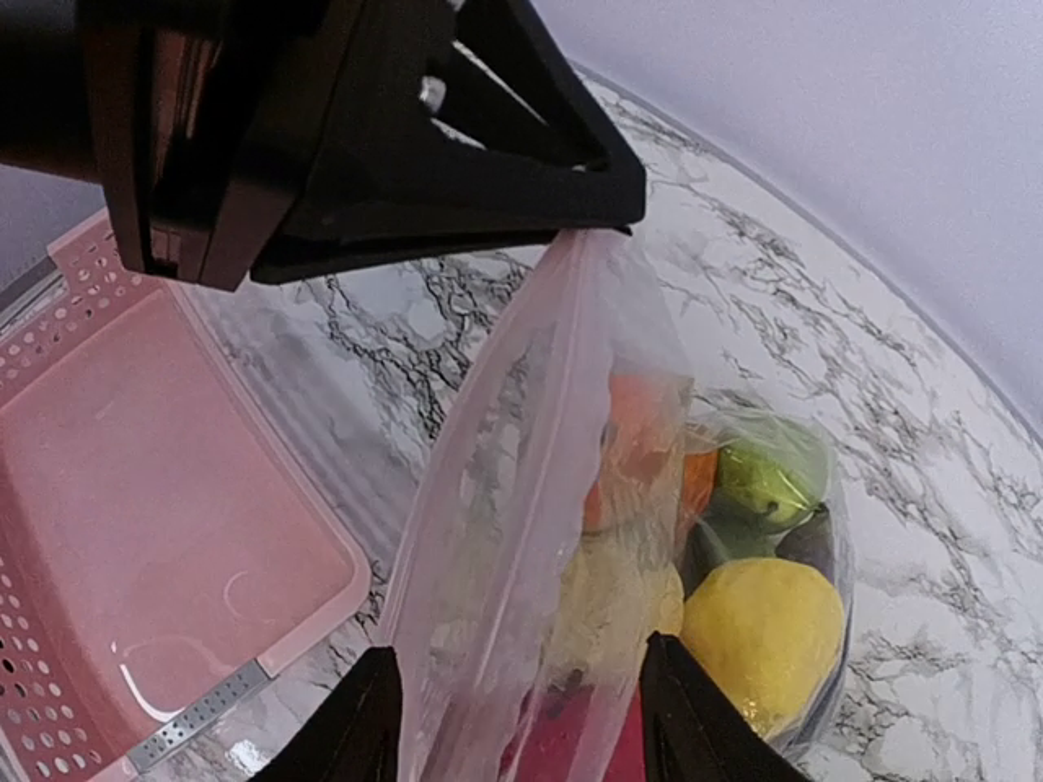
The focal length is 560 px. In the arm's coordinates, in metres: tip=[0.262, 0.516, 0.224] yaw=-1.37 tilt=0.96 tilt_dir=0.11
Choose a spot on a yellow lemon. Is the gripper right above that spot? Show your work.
Yellow lemon: pixel (761, 628)
Going straight down, the gripper lands at: (464, 665)
Offset right in the image ~ 0.111 m
Offset up in the image ~ 0.008 m
Image right, in the arm's axes = (cos(yaw), sin(yaw)) = (cos(-1.37), sin(-1.37)) = (0.199, -0.980)
Image up, in the arm's axes = (-sin(yaw), cos(yaw)) = (0.980, 0.199)
Move = offset right * image right + offset up * image up = 0.111 * (0.199, -0.980) + 0.008 * (0.980, 0.199) = (0.030, -0.107) m
Target = tip + move = (0.262, 0.516) + (0.030, -0.107) = (0.292, 0.409) m
Distance to move = sqrt(0.030**2 + (-0.107)**2) = 0.111 m
Lined up (within 0.02 m)? 0.111 >= 0.02, so no
